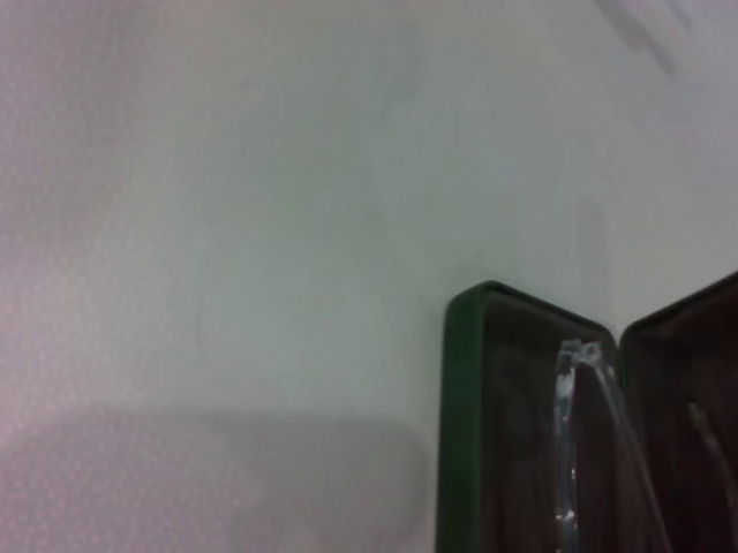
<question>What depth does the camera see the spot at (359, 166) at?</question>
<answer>~8.6 in</answer>
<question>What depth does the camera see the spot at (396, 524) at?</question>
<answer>~7.2 in</answer>
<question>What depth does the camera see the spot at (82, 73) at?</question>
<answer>~6.7 in</answer>
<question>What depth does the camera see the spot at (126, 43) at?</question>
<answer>~7.1 in</answer>
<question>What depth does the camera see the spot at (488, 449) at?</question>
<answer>~7.9 in</answer>
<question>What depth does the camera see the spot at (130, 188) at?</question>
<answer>~6.6 in</answer>
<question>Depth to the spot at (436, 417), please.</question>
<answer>~8.1 in</answer>
